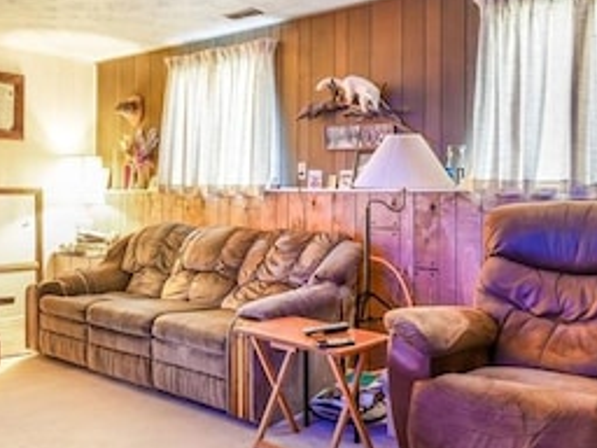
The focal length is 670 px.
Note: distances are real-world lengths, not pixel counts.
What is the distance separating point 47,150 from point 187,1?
230 cm

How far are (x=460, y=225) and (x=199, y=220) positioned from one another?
88.6 inches

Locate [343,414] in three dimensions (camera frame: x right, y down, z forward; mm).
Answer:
(191, 814, 2887)

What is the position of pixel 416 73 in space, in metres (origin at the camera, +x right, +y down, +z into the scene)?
(0.71, -0.92, 4.10)

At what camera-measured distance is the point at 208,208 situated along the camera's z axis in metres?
5.25

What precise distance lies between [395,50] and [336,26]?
0.51m

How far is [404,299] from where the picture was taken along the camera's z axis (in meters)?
4.07

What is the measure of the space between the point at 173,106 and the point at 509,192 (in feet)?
9.46

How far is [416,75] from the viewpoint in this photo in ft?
13.5

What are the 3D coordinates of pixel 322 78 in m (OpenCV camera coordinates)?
(0.16, -1.00, 4.56)

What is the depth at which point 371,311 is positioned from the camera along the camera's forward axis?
4.19 metres

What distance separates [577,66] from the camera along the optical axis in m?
3.47

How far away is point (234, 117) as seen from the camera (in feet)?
16.3

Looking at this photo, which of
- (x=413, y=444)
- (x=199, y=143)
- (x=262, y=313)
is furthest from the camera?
(x=199, y=143)

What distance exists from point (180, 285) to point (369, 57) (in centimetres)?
200

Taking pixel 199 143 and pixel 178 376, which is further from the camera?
pixel 199 143

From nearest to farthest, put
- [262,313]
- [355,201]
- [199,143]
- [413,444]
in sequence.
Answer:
[413,444] → [262,313] → [355,201] → [199,143]

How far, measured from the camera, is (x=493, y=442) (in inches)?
95.2

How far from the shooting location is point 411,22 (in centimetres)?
413

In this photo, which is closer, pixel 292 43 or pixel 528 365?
pixel 528 365

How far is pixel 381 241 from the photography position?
4194mm

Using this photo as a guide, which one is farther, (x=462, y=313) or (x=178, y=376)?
(x=178, y=376)

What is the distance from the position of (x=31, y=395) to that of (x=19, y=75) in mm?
2960
